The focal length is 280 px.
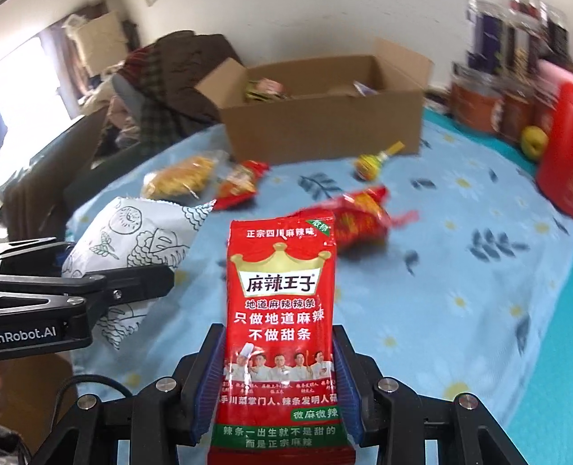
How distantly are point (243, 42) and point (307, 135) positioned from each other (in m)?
1.03

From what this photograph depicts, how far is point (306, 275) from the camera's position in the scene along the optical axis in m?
0.13

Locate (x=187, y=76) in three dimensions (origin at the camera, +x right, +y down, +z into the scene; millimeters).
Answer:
(-316, -520, 767)

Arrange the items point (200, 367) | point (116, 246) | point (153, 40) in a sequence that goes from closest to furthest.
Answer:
1. point (200, 367)
2. point (116, 246)
3. point (153, 40)

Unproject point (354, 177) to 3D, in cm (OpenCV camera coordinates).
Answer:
(7.3, -6.0, 29.1)

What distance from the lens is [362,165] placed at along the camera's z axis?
27.6cm

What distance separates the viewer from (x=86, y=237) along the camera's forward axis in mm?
136

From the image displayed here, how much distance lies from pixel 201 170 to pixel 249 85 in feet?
0.77

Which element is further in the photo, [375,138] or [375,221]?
[375,138]

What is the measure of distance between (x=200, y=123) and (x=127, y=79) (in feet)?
1.00

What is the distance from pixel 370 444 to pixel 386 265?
0.518 feet

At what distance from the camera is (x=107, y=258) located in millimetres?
123

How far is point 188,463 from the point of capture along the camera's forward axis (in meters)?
0.11

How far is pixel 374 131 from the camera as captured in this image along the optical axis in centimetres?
29.1

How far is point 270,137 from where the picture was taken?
0.30 meters

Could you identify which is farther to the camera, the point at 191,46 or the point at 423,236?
the point at 191,46

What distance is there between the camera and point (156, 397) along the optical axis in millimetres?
61
